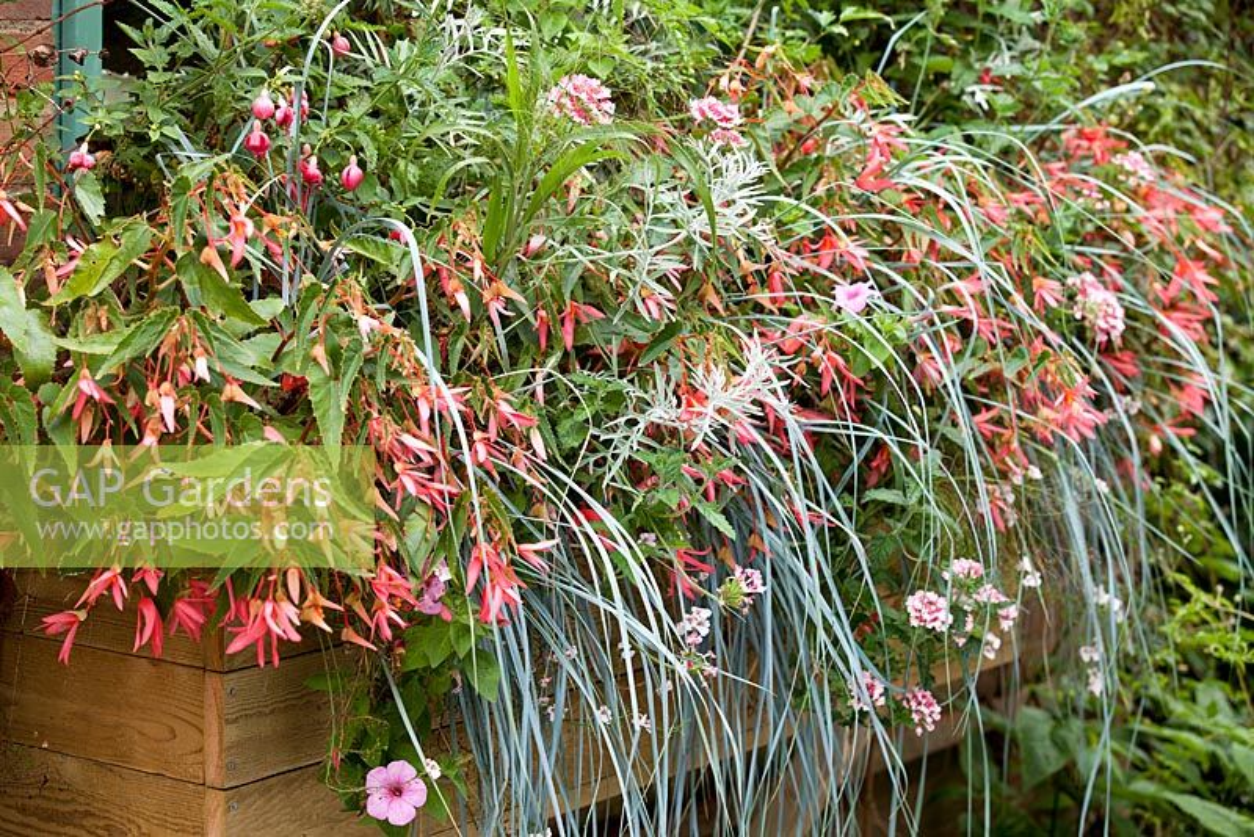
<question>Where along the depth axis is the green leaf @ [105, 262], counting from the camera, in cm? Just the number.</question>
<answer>226.0</answer>
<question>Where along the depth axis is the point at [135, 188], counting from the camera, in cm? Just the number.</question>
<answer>267.9</answer>
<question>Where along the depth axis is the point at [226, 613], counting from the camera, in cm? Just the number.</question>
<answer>230.1</answer>
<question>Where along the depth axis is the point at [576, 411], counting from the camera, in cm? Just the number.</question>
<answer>249.2</answer>
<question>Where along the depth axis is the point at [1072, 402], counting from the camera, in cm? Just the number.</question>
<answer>300.0</answer>
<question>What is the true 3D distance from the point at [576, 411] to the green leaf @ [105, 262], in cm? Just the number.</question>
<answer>56.3</answer>
